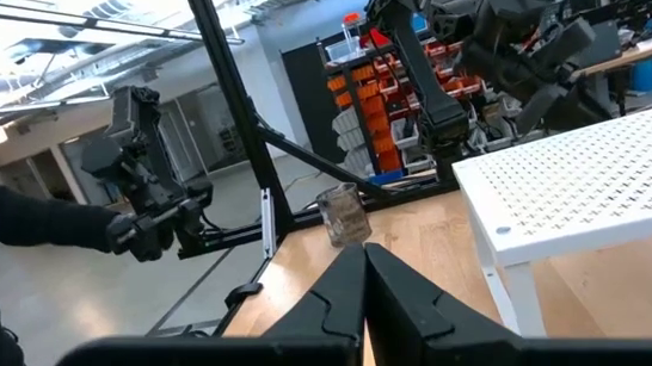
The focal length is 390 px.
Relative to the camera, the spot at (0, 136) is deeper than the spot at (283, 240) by 3.595 metres.
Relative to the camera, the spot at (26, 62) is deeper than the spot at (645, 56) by 2.443 metres.
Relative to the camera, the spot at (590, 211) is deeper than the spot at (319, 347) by 0.208 metres.
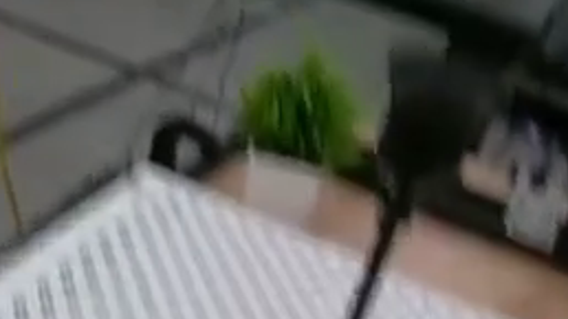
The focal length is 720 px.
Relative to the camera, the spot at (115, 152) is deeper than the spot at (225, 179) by 1.740 metres.
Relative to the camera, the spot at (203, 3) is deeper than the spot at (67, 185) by 1.875 metres.
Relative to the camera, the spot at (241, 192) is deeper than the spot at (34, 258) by 0.345 metres.
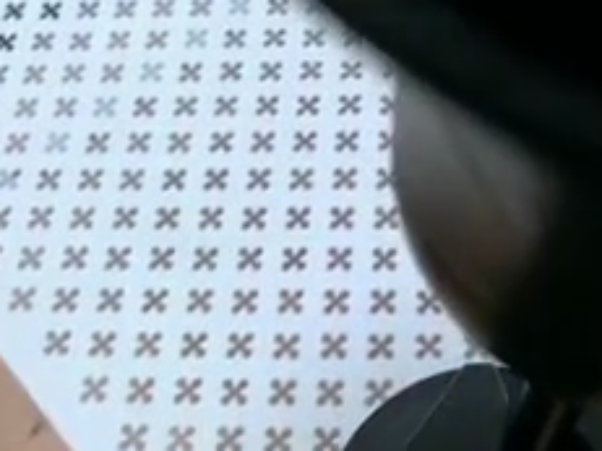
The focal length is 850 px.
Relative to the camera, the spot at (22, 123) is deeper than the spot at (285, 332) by 0.041 metres.
